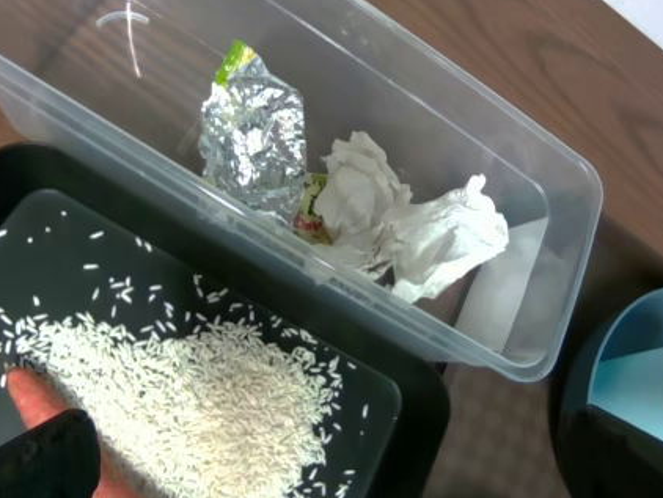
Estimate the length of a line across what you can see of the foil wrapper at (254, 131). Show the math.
Actual span ≈ 5.8 cm
Endpoints: (202, 127), (304, 136)
Span in pixels = sqrt((304 - 202)^2 + (136 - 127)^2) = 102 px
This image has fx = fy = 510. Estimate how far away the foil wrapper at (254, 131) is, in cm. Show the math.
Depth = focal length * actual span / span in pixels = 510 * 5.8 / 102 = 29.0 cm
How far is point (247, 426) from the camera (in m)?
0.279
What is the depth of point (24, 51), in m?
0.271
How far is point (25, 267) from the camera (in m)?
0.263
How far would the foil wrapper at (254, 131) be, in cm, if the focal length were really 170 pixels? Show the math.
Depth = focal length * actual span / span in pixels = 170 * 5.8 / 102 = 9.7 cm
